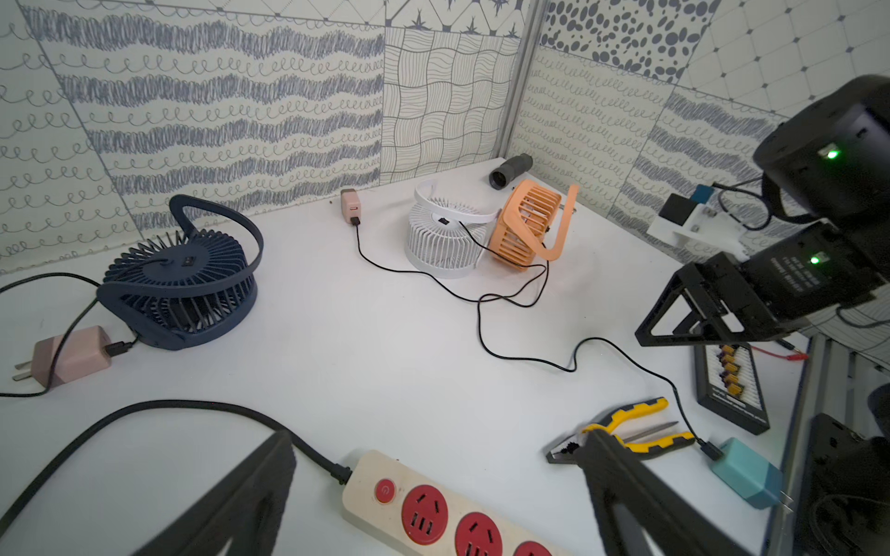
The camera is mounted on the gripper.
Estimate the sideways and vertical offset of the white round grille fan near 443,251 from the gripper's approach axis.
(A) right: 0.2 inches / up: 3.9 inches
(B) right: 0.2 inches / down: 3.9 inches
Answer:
(B) right: 0.2 inches / down: 3.9 inches
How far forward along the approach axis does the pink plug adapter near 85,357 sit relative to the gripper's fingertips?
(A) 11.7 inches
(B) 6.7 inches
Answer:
(B) 6.7 inches
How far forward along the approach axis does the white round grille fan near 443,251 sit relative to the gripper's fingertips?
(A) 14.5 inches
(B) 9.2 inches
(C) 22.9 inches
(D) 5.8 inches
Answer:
(A) 14.5 inches
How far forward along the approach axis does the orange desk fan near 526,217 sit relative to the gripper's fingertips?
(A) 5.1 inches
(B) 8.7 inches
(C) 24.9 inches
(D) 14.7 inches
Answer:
(D) 14.7 inches
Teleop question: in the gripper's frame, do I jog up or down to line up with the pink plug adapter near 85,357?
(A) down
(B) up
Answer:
(A) down
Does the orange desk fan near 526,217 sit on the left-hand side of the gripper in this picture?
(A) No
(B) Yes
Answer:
(A) No
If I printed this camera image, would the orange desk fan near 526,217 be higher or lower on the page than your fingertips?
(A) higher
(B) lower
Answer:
(A) higher
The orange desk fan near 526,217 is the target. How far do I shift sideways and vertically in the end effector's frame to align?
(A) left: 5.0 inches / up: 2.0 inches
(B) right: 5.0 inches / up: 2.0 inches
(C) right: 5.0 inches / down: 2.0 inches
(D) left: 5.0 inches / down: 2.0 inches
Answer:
(C) right: 5.0 inches / down: 2.0 inches
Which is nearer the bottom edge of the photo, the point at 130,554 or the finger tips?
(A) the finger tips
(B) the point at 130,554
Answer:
(B) the point at 130,554
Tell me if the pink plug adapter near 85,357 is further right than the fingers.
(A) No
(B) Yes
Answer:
(A) No
